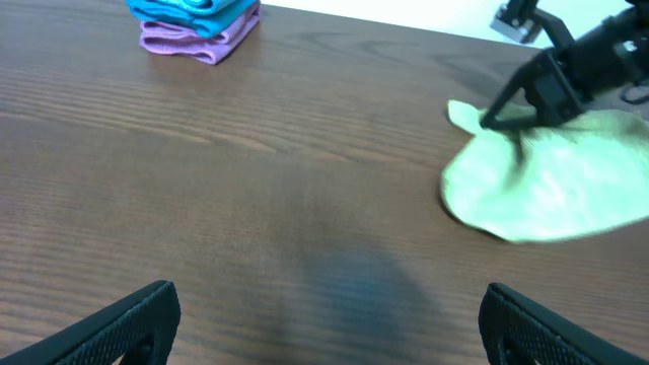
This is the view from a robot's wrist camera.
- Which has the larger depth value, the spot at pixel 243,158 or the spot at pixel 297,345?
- the spot at pixel 243,158
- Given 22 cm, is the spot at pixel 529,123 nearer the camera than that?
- no
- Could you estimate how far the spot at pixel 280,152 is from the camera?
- 31.7 cm
